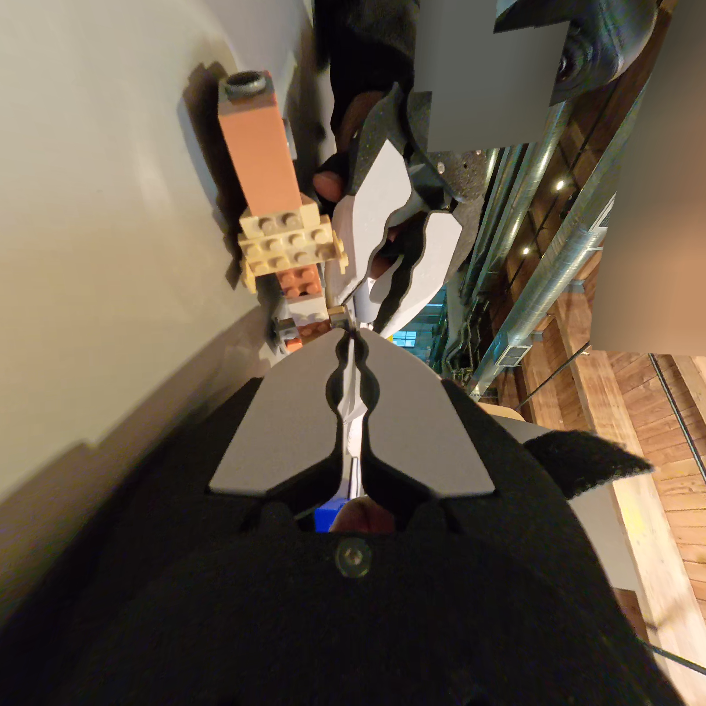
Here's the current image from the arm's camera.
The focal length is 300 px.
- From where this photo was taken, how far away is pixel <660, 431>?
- About 2843 mm.
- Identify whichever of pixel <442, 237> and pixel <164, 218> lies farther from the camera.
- Pixel <442, 237>.
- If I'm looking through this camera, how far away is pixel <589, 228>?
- About 2641 mm.
